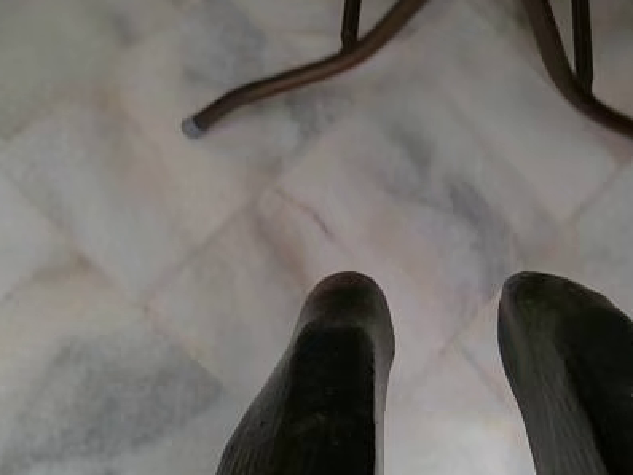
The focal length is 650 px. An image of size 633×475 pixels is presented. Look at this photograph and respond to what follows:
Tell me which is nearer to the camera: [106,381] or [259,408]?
[259,408]

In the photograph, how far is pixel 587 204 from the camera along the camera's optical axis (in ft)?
2.447

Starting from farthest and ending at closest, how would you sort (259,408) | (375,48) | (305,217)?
(305,217) > (375,48) > (259,408)

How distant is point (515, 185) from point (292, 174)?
0.271 m

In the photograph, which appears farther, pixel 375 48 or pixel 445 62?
pixel 445 62

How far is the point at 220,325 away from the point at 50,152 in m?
0.319

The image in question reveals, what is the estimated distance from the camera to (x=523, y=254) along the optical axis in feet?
2.376

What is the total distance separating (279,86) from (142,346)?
0.320m

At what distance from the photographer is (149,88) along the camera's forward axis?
33.51 inches

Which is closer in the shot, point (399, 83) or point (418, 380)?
point (418, 380)

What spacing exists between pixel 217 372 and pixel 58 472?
186 mm

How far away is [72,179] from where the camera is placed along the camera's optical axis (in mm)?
809

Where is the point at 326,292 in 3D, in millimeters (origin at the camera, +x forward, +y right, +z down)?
(90, 1, 8)

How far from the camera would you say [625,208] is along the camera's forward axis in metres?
0.742

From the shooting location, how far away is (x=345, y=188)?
0.774 m

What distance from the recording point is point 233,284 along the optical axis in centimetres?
73.9

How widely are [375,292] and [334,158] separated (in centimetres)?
70.8

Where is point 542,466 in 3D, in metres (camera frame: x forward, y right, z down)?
(0.081, 0.030, 0.030)

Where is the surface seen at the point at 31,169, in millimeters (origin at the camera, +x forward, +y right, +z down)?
(820, -346, -82)

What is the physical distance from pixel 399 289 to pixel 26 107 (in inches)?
20.88

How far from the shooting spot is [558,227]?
28.93 inches

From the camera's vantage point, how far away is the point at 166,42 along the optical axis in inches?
34.45

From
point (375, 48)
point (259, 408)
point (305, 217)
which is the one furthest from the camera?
point (305, 217)
